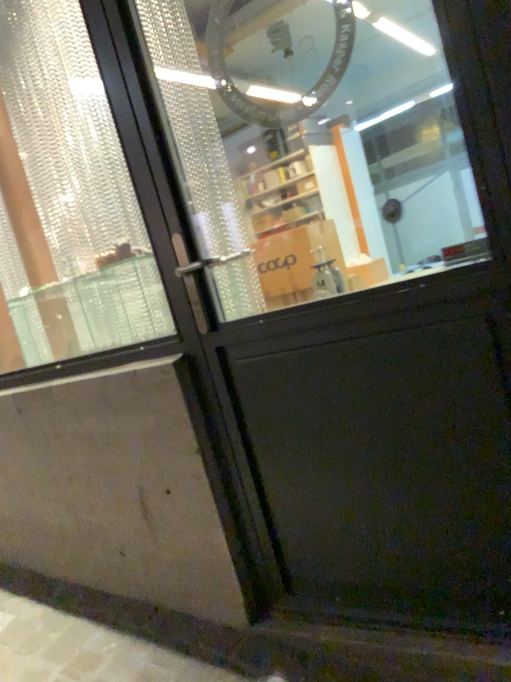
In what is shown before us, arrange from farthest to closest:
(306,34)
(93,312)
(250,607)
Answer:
(93,312), (250,607), (306,34)

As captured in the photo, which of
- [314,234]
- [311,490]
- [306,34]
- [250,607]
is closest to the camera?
[306,34]

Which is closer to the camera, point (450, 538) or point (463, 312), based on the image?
point (463, 312)

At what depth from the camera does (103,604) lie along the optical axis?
192 centimetres

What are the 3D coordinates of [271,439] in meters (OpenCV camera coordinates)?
(0.05, 0.29, 1.56)

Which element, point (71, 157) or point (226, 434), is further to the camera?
point (71, 157)

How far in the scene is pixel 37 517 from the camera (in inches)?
84.0

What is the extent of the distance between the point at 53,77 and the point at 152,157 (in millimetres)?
1194

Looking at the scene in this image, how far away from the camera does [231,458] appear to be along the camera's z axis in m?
1.64

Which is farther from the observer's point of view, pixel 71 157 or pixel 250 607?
pixel 71 157

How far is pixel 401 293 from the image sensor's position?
129 centimetres

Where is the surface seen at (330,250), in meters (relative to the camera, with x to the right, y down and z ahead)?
(0.51, -0.56, 3.84)

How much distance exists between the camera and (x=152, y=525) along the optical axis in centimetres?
182

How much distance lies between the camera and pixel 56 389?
191 centimetres

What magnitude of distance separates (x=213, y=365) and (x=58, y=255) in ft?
4.44

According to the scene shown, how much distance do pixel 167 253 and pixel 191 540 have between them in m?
0.87

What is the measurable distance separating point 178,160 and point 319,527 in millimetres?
1117

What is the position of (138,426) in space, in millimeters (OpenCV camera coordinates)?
(-351, 281, 1732)

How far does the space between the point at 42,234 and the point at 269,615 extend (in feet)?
5.95

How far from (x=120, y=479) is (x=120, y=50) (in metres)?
1.26

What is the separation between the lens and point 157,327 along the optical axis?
7.33 feet

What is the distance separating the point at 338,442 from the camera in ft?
4.78

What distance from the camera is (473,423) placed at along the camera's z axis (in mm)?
1266
